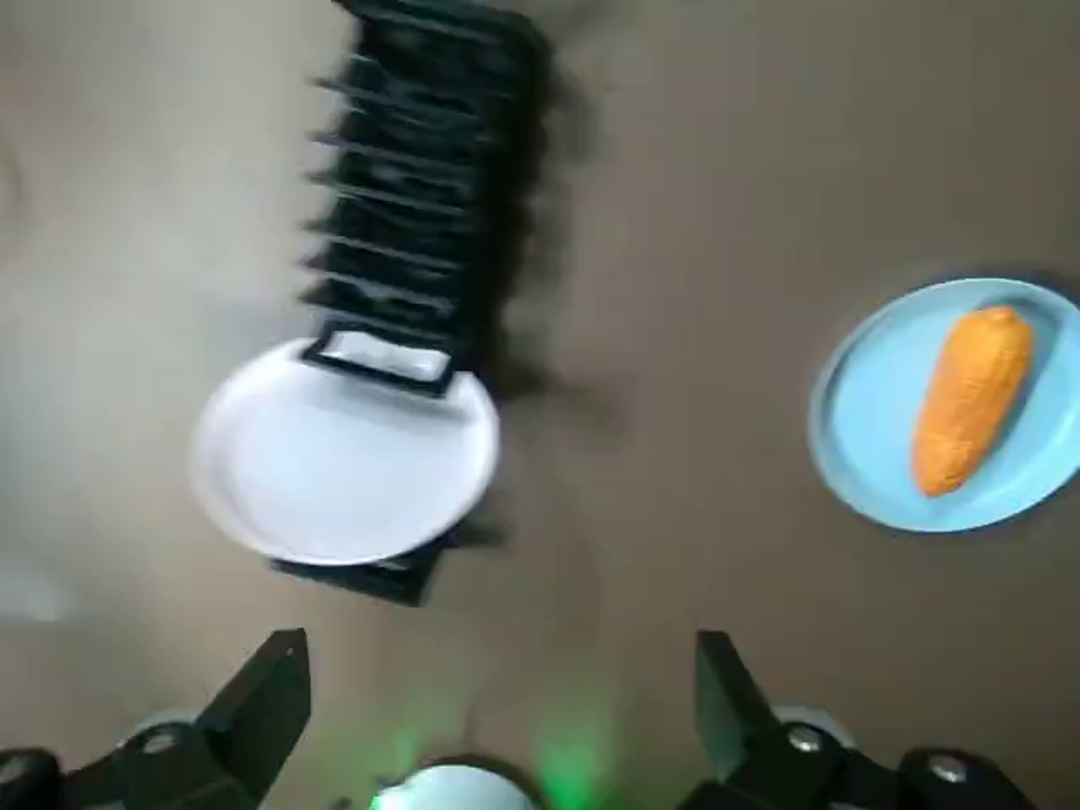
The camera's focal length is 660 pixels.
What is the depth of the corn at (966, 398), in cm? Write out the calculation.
Real size ≈ 13.2 cm
Endpoints: (923, 491), (1009, 308)
Size in pixels = √((1009 − 923)² + (491 − 308)²) = 202 px
Distance from the camera = focal length × real size / size in pixels = 660 × 13.2 / 202 = 43.1 cm
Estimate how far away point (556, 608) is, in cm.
57.0
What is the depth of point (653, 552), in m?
0.535
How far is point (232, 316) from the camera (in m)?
0.506
